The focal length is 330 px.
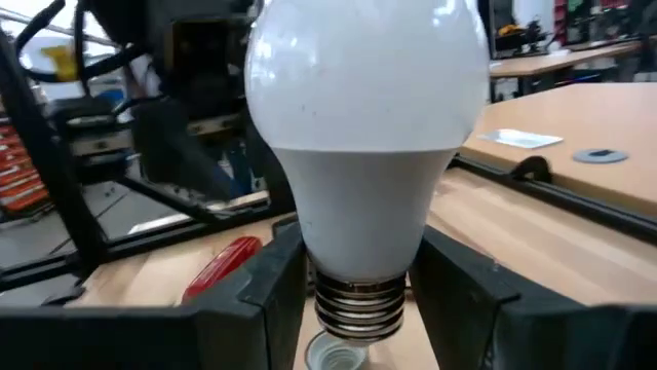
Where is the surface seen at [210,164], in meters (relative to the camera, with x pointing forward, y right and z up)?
(0.197, -0.069, 0.013)

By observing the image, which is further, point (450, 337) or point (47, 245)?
point (47, 245)

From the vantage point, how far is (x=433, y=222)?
0.495 m

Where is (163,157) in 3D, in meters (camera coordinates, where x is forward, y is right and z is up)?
(0.213, -0.105, 0.018)

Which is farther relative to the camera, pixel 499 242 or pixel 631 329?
pixel 499 242

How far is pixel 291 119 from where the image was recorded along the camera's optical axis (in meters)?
0.067

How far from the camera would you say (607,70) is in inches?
102.79

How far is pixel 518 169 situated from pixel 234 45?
0.484 m

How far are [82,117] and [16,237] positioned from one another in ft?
14.842

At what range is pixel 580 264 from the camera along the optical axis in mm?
343

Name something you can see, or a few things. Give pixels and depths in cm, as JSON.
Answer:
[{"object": "lightbulb", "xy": [365, 154], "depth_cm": 6.5}]

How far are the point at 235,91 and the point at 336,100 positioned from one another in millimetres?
203

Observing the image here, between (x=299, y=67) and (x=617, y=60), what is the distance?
343.5cm

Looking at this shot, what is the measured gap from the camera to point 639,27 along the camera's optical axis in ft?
8.226

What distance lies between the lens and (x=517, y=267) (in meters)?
0.360

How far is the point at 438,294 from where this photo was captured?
8.4cm

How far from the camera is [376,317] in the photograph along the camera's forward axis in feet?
0.289

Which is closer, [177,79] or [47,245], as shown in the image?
[177,79]
